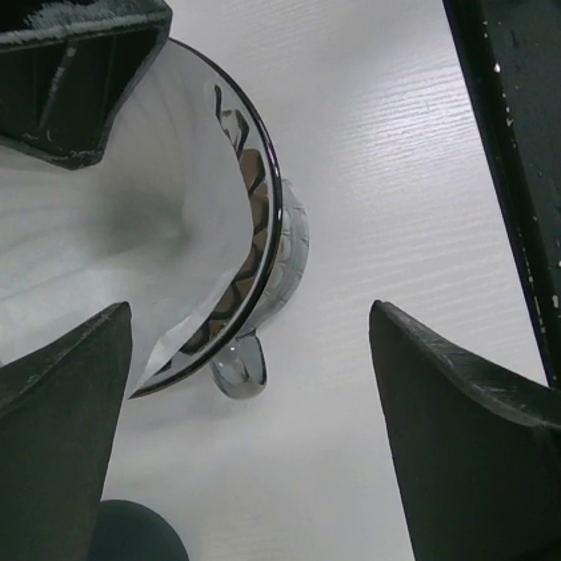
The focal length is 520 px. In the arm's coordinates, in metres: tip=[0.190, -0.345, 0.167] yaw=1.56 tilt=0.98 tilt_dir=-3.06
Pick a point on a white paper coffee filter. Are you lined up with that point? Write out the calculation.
White paper coffee filter: at (16, 247)
Going straight down, the gripper lands at: (249, 313)
Gap right in the picture: about -0.081 m
Gap up in the picture: about 0.022 m
Picture right, in the arm's axes = (cos(yaw), sin(yaw)) = (cos(1.56), sin(1.56)) = (0.011, 1.000)
Picture up, in the arm's axes = (-sin(yaw), cos(yaw)) = (-1.000, 0.011)
Move = gap right * picture right + gap up * picture up = -0.081 * (0.011, 1.000) + 0.022 * (-1.000, 0.011) = (-0.023, -0.081) m
Target = tip + move = (0.190, -0.345) + (-0.023, -0.081) = (0.167, -0.426) m
Distance to move = sqrt((-0.023)^2 + (-0.081)^2) = 0.084 m
Lined up (within 0.02 m)? 0.084 >= 0.02, so no
